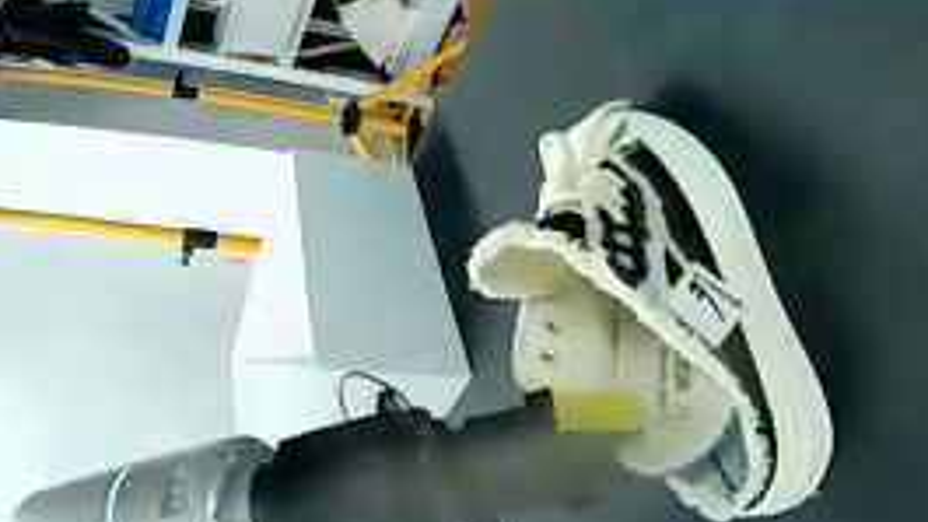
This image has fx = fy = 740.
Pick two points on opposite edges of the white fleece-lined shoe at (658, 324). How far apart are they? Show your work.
Real span ≈ 13.9 cm
Endpoints: (522, 388), (769, 273)
Apparent span = √((769 − 522)² + (388 − 273)²) = 272 px
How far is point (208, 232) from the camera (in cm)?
155.4
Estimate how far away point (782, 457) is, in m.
0.314
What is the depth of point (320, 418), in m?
0.610
